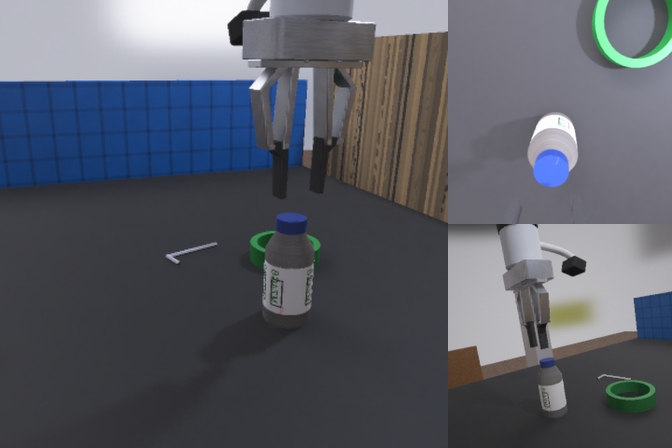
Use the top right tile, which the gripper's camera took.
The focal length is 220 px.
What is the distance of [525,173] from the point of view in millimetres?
301

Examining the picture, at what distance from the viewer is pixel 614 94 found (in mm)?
274

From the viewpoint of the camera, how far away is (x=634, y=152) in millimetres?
292

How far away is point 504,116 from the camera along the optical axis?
0.927 feet

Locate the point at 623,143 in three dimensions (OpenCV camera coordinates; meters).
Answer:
(0.085, 0.043, 0.289)

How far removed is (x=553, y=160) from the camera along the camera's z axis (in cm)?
17.7

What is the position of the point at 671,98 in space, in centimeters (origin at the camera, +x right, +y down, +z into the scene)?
(13.8, -1.7, 27.5)

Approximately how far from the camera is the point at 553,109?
0.917 ft

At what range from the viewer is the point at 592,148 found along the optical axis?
0.291 m

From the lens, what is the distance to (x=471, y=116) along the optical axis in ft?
0.929

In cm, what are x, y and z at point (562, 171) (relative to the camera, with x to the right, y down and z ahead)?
(0.2, 5.0, 17.9)

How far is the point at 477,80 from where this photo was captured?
273 millimetres
